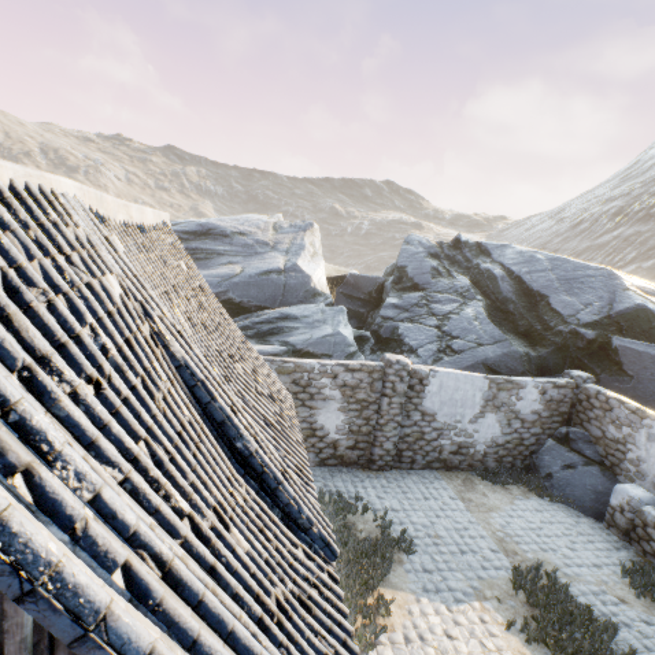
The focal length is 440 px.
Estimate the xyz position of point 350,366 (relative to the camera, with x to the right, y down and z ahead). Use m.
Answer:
(0.61, 1.04, 11.53)

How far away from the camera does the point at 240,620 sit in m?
1.99

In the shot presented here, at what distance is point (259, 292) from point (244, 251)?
4183 mm

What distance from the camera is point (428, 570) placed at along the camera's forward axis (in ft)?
27.7

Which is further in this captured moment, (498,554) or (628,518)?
(628,518)

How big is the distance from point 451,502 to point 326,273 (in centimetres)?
1665

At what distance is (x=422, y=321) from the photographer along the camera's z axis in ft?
56.8

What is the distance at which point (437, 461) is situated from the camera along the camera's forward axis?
41.3ft

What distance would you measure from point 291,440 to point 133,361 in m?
3.64

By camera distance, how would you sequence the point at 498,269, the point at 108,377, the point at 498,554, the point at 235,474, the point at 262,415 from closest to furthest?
the point at 108,377
the point at 235,474
the point at 262,415
the point at 498,554
the point at 498,269

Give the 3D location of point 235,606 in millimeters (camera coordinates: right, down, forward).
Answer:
(-425, 1293, 2005)

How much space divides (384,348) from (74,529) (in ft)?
53.9

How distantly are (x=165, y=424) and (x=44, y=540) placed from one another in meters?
1.43

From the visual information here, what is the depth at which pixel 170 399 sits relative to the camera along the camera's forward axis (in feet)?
9.80

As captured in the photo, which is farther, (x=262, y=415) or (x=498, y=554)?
(x=498, y=554)

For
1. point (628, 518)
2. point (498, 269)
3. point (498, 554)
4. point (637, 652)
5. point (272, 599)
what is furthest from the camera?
point (498, 269)

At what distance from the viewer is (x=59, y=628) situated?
121 centimetres

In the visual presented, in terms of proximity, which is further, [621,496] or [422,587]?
[621,496]

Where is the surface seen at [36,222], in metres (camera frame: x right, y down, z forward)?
(-1.69, -0.61, 2.63)

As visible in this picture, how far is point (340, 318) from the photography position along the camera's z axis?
1743 cm

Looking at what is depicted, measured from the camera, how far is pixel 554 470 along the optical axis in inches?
483

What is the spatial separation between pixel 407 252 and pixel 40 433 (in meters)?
21.9

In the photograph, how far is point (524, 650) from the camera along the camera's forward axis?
6.86 m
